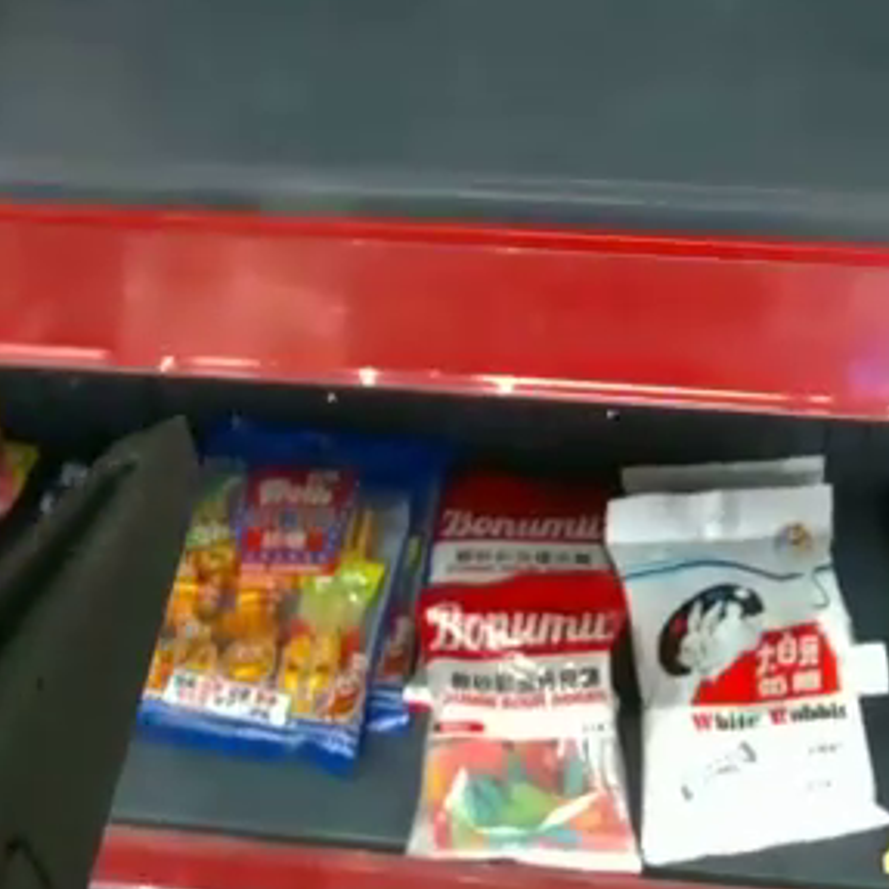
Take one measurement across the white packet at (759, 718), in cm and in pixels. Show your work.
Real size ≈ 20.7 cm
Opposite edges: (734, 492), (773, 843)
Size in pixels = √((773 - 734)² + (843 - 492)²) = 353 px
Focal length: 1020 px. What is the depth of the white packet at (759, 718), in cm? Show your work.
Depth = focal length × real size / size in pixels = 1020 × 20.7 / 353 = 59.8 cm
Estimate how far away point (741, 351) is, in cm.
24.1
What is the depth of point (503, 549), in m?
0.66
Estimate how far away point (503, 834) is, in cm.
55.8
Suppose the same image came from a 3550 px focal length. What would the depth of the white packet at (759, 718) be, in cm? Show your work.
Depth = focal length × real size / size in pixels = 3550 × 20.7 / 353 = 208.2 cm
